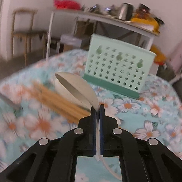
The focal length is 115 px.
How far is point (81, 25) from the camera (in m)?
1.72
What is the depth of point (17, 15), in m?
1.04
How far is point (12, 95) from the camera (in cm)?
19.9
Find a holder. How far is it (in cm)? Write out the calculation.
Pixel: (118, 68)
Endpoints: (87, 55), (146, 76)
Size in pixels = sqrt((146 - 87)^2 + (76 - 55)^2) = 63 px
Actual size ≈ 17.5 cm
Distance from the camera = focal length * actual size / size in pixels = 115 * 17.5 / 63 = 31.9 cm
